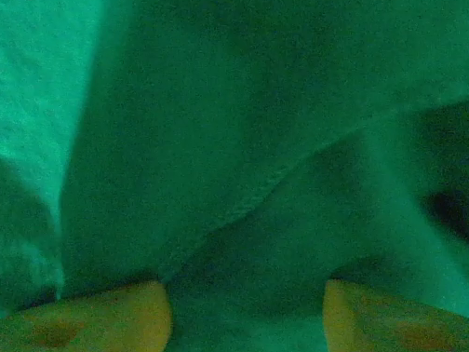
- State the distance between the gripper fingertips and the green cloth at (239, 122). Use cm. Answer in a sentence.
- Distance is 4.5 cm.
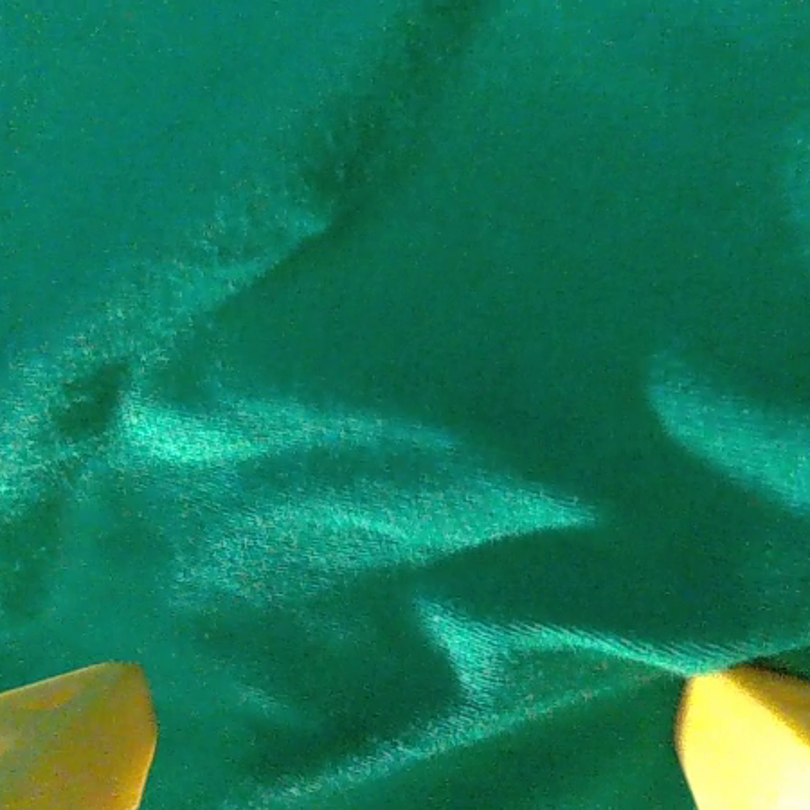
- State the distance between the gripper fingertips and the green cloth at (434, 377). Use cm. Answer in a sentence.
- Distance is 4.2 cm.
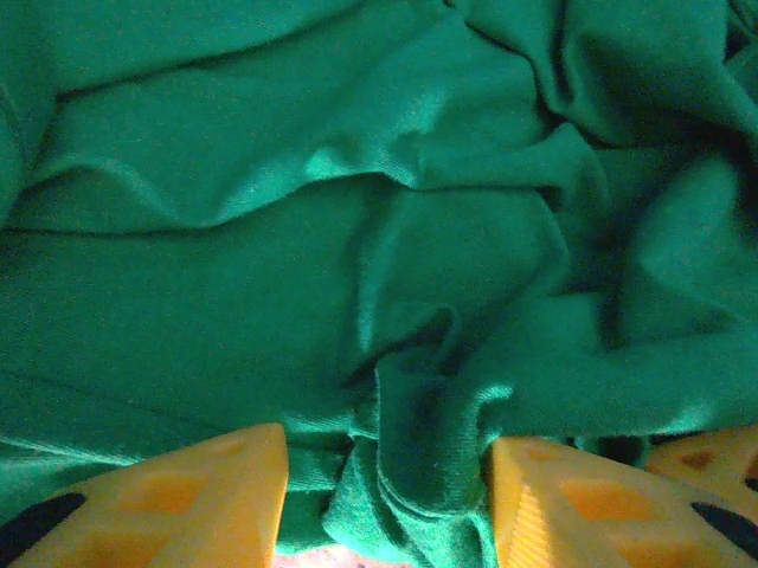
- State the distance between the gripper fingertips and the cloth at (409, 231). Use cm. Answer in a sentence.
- Distance is 6.6 cm.
